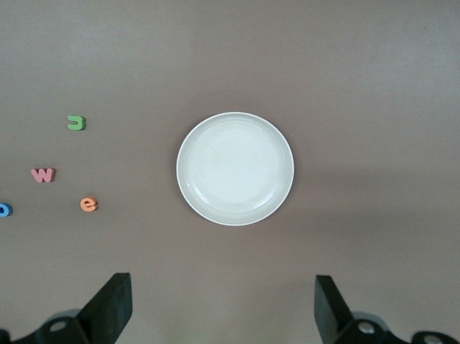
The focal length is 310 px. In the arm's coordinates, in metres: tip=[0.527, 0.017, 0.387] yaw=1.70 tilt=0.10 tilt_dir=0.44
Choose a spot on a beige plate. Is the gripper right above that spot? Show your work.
Beige plate: pixel (235, 167)
Spot straight below the gripper: (231, 157)
Offset right in the picture ≈ 0.007 m
Offset up in the picture ≈ -0.018 m
Picture right, in the arm's axes = (cos(yaw), sin(yaw)) = (cos(1.70), sin(1.70)) = (-0.129, 0.992)
Picture up, in the arm's axes = (-sin(yaw), cos(yaw)) = (-0.992, -0.129)
Move = offset right × picture right + offset up × picture up = 0.007 × (-0.129, 0.992) + (-0.018) × (-0.992, -0.129) = (0.017, 0.009) m
Target = tip + move = (0.527, 0.017) + (0.017, 0.009) = (0.544, 0.026) m
Length of the move = √(0.017² + 0.009²) = 0.019 m
Lined up (within 0.02 m)? 0.019 < 0.02, so yes
